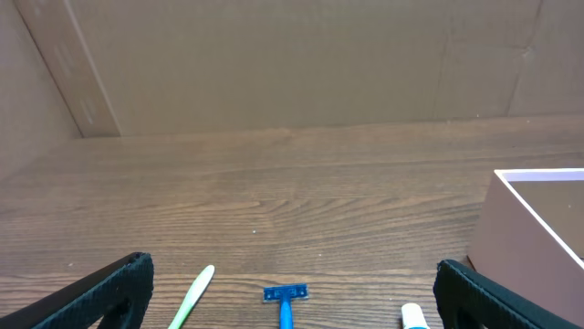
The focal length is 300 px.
distance from camera to pixel [398, 226] ... 34.5 centimeters
distance from camera to pixel [310, 197] ... 40.5 centimeters
distance from camera to pixel [26, 264] ... 33.5 centimeters
distance from camera to pixel [293, 33] ... 51.7 centimeters
distance from camera to pixel [323, 88] ... 56.6 centimeters
